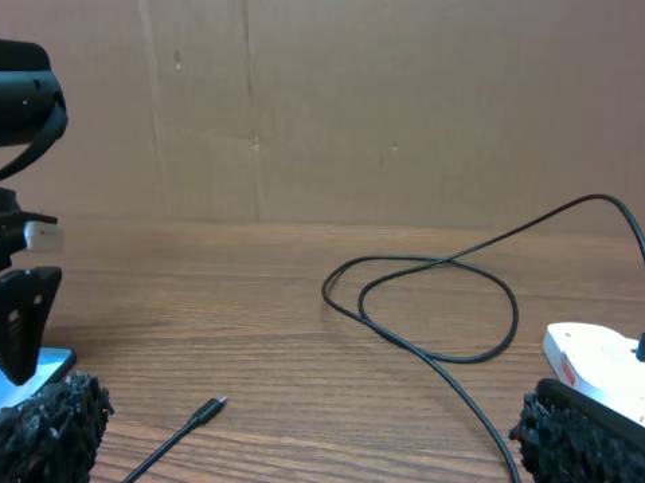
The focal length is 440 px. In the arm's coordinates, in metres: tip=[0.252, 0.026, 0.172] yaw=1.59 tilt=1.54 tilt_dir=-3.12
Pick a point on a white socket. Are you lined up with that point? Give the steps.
White socket: at (605, 372)
Spot straight below the gripper: below the image
Error right in the image ≈ 0.189 m
Error up in the image ≈ 0.156 m
Image right, in the arm's axes = (cos(yaw), sin(yaw)) = (cos(1.59), sin(1.59)) = (-0.019, 1.000)
Image up, in the arm's axes = (-sin(yaw), cos(yaw)) = (-1.000, -0.019)
Move = error right × image right + error up × image up = 0.189 × (-0.019, 1.000) + 0.156 × (-1.000, -0.019) = (-0.160, 0.186) m
Target = tip + move = (0.252, 0.026) + (-0.160, 0.186) = (0.092, 0.212) m
Length of the move = √((-0.160)² + 0.186²) = 0.245 m
Lined up (within 0.02 m)? 0.245 ≥ 0.02, so no
